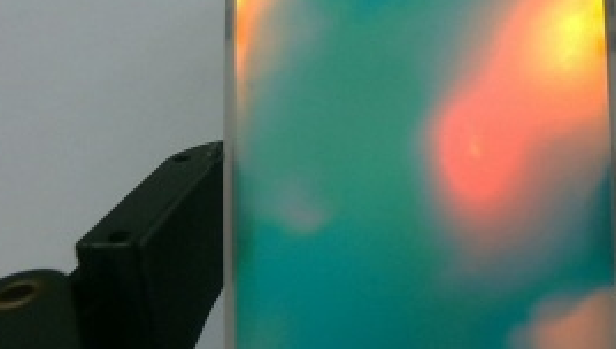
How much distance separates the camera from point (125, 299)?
2.81 inches

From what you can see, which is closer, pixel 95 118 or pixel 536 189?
pixel 536 189

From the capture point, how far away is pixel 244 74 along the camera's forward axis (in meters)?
0.081

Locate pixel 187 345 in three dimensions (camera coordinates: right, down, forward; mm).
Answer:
(-18, 26, 83)

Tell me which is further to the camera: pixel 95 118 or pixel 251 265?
pixel 95 118

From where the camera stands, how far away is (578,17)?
0.074 m

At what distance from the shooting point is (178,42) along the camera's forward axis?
264 millimetres

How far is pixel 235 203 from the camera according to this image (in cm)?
8.2

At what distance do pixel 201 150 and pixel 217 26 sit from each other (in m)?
0.190

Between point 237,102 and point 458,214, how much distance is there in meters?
0.039

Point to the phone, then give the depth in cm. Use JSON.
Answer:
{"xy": [421, 180], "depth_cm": 7.8}

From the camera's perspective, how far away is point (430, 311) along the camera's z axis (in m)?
0.079

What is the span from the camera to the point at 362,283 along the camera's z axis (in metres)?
0.080

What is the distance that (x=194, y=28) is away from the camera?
268mm

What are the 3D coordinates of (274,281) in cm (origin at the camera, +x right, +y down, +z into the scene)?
(-0.5, 1.7, 8.1)

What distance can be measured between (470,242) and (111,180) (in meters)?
0.183
